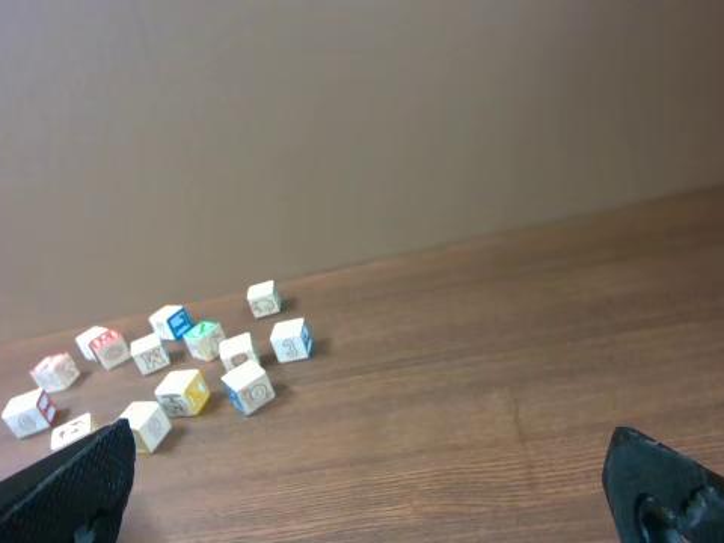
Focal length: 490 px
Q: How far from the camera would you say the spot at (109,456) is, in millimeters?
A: 87 mm.
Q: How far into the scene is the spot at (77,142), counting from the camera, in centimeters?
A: Depth: 57.7 cm.
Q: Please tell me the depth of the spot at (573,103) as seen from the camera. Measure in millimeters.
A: Somewhere near 549 mm.
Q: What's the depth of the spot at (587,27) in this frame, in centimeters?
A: About 51.4 cm.
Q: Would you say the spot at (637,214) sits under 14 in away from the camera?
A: No
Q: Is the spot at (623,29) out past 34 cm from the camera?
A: Yes
